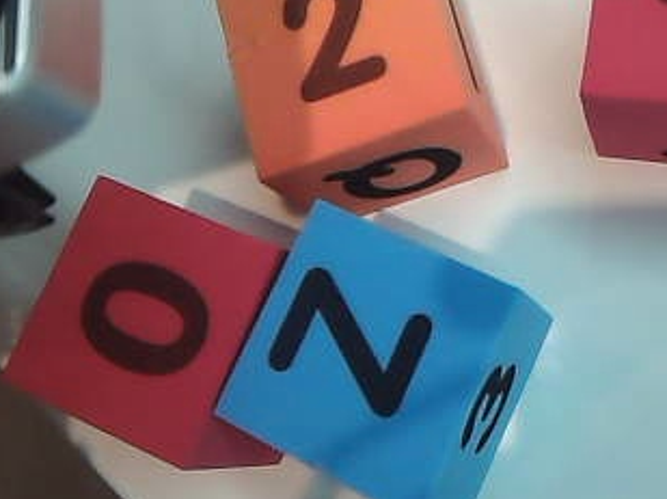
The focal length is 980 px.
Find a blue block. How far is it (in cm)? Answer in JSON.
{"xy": [389, 355], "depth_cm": 20.0}
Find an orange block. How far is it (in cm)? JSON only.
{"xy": [365, 102], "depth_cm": 21.6}
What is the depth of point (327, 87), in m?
0.220
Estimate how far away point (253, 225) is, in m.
0.271
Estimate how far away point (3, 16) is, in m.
0.113
